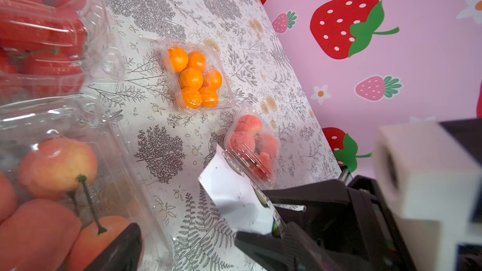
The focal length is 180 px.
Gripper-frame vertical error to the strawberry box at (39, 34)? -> Roughly 3.3 inches up.
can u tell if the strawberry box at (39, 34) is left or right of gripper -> Left for the strawberry box at (39, 34).
